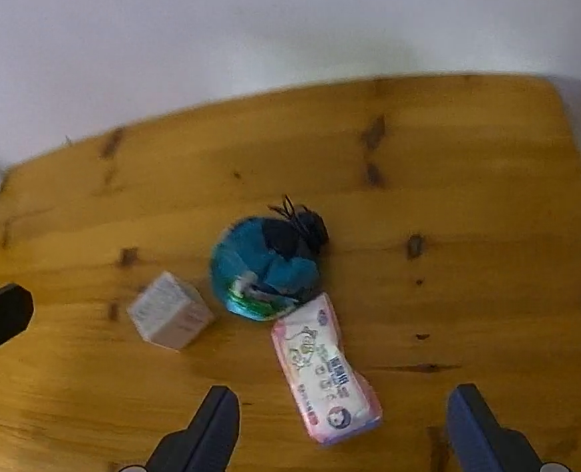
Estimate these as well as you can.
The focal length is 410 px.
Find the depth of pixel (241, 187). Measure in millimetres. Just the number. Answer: 351
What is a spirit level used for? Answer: A spirit level is used to check whether a surface is perfectly horizontal or vertical.
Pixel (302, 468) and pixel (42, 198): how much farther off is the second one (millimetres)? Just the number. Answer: 260
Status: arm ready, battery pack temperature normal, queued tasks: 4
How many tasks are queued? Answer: 4 tasks
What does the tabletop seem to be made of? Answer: Wood
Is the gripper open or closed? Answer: The gripper is open, with its dark fingers spread apart.
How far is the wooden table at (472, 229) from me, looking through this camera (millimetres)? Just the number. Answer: 248
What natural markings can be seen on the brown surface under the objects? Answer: Dark knots and wood grain
